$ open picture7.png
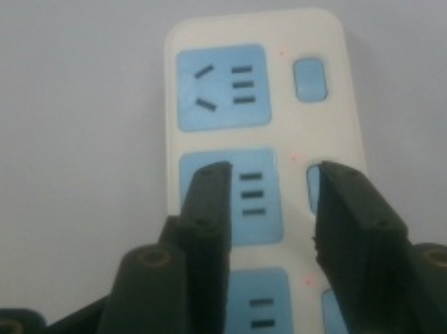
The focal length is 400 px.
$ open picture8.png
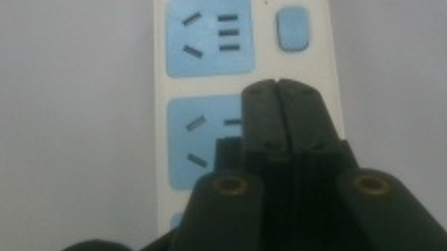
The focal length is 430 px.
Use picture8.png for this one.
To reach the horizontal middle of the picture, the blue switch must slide left.
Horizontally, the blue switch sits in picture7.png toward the right.
